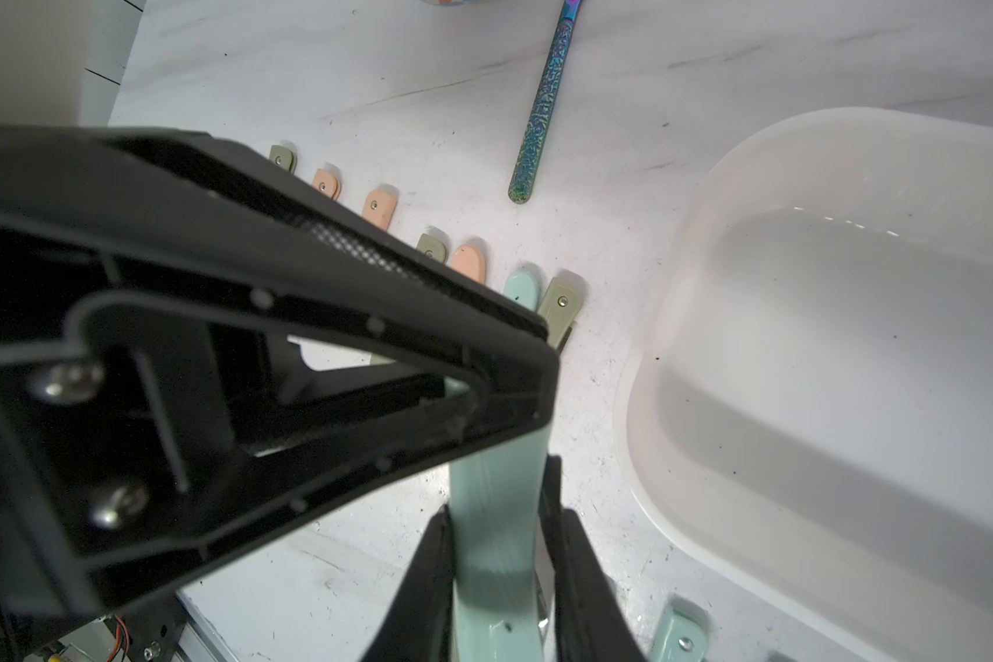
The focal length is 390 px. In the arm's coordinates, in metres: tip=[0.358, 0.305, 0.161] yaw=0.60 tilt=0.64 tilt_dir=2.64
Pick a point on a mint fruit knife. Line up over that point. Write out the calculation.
Mint fruit knife: pixel (491, 544)
Spot straight below the gripper: (506, 536)
Error right in the image ~ 0.000 m
Error up in the image ~ 0.001 m
Image right, in the arm's axes = (cos(yaw), sin(yaw)) = (cos(0.60), sin(0.60)) = (0.825, 0.565)
Image up, in the arm's axes = (-sin(yaw), cos(yaw)) = (-0.565, 0.825)
Move = error right * image right + error up * image up = 0.000 * (0.825, 0.565) + 0.001 * (-0.565, 0.825) = (-0.001, 0.001) m
Target = tip + move = (0.358, 0.305) + (-0.001, 0.001) = (0.357, 0.306) m
Length of the move = sqrt((-0.001)**2 + 0.001**2) = 0.001 m
Lined up to begin with (within 0.02 m)? 0.001 < 0.02, so yes
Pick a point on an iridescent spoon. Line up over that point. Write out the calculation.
Iridescent spoon: pixel (549, 89)
Spot straight below the gripper: (506, 536)
Error right in the image ~ -0.017 m (measured in the arm's xy plane; from this camera angle, the point appears right of the landing spot)
Error up in the image ~ 0.192 m
Image right, in the arm's axes = (cos(yaw), sin(yaw)) = (cos(0.60), sin(0.60)) = (0.825, 0.565)
Image up, in the arm's axes = (-sin(yaw), cos(yaw)) = (-0.565, 0.825)
Move = error right * image right + error up * image up = -0.017 * (0.825, 0.565) + 0.192 * (-0.565, 0.825) = (-0.123, 0.149) m
Target = tip + move = (0.358, 0.305) + (-0.123, 0.149) = (0.235, 0.454) m
Length of the move = sqrt((-0.123)**2 + 0.149**2) = 0.193 m
Lined up to begin with (within 0.02 m)? 0.193 >= 0.02, so no
